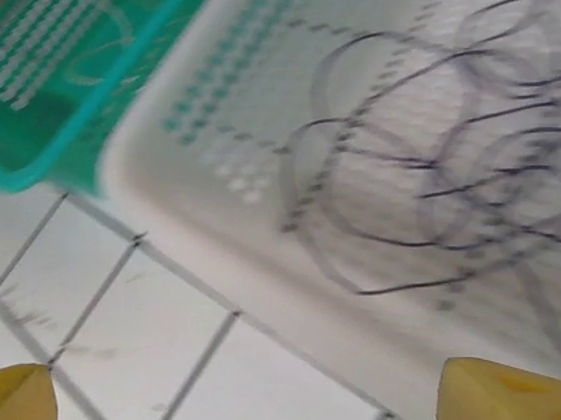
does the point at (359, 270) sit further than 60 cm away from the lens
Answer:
no
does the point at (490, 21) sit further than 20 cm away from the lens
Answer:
yes
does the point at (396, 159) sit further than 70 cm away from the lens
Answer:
no
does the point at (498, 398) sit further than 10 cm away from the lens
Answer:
no
